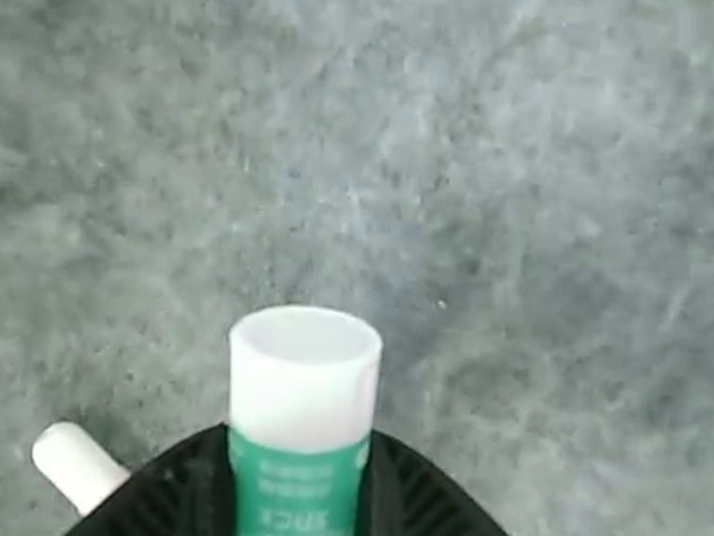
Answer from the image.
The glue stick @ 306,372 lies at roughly 11.1 centimetres from the camera.
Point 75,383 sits 15.6 centimetres from the camera.
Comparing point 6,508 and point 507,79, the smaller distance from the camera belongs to point 507,79.
